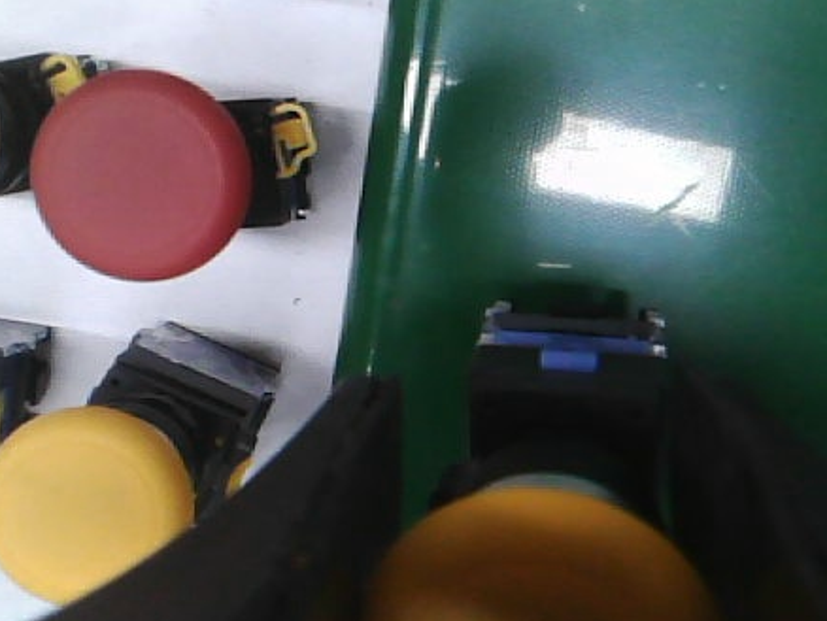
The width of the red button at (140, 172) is 0.04 m.
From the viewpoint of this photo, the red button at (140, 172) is 0.16 m away.
